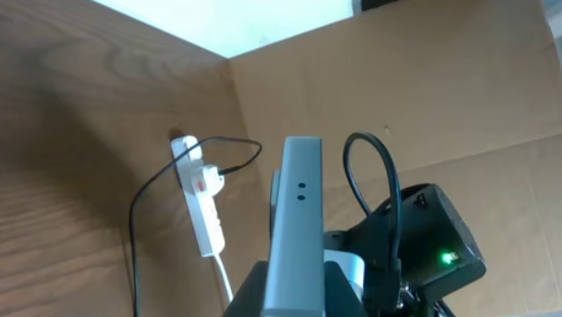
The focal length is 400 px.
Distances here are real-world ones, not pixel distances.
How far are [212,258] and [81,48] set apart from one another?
1.330 feet

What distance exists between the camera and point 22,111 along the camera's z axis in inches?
15.78

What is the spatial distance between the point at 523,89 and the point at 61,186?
960 millimetres

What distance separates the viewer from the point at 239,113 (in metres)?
1.086

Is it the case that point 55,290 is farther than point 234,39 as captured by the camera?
No

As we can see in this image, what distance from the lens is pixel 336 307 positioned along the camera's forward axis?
0.071 meters

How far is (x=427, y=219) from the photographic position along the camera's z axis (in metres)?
0.256

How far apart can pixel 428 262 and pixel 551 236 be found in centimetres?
86.8

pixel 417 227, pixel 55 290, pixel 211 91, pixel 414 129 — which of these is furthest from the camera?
pixel 414 129

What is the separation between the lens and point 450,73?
3.132ft

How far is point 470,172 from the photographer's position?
3.150 ft

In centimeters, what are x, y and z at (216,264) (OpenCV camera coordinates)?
(-11.6, 19.1, 73.1)

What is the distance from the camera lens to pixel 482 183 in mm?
954

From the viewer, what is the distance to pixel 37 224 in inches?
15.21

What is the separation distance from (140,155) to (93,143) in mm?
95

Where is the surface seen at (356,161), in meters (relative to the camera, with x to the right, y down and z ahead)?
(0.197, 0.007, 1.034)

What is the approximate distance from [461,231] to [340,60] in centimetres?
82.6

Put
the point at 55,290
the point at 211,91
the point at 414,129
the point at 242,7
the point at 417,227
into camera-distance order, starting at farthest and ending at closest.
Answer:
1. the point at 414,129
2. the point at 211,91
3. the point at 242,7
4. the point at 55,290
5. the point at 417,227

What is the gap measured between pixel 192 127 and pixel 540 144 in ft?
2.607

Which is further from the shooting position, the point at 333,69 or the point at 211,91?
the point at 333,69

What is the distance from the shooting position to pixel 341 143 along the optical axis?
104.0 centimetres

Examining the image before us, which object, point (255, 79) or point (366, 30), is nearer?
point (366, 30)

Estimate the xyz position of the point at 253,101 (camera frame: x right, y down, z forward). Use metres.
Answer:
(-0.075, -0.157, 1.095)
